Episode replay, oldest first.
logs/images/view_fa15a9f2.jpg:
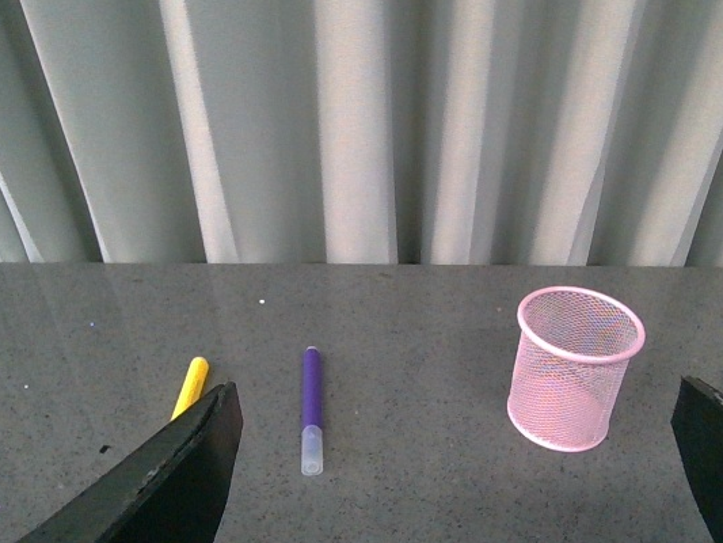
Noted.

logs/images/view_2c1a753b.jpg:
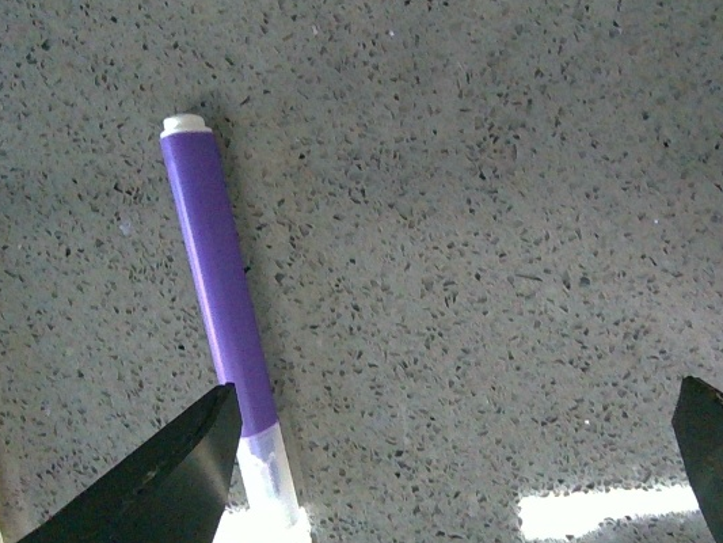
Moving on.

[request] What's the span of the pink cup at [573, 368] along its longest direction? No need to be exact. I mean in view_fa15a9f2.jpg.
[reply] About 125 millimeters.
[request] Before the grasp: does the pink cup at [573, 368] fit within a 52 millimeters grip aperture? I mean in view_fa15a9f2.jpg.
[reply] No.
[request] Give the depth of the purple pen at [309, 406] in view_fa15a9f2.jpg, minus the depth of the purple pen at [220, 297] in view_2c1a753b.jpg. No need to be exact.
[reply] 273 millimeters.
